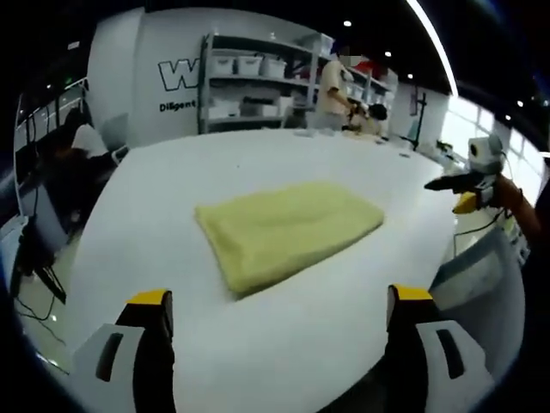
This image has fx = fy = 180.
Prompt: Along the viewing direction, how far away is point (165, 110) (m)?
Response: 1.90 m

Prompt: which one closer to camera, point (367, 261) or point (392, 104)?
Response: point (367, 261)

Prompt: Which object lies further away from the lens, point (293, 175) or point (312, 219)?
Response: point (293, 175)

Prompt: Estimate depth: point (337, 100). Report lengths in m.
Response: 1.42 m

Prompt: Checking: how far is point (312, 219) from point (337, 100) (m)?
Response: 1.53 m

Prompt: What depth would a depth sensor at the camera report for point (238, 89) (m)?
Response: 2.34 m

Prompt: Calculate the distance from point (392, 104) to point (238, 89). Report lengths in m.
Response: 4.05 m

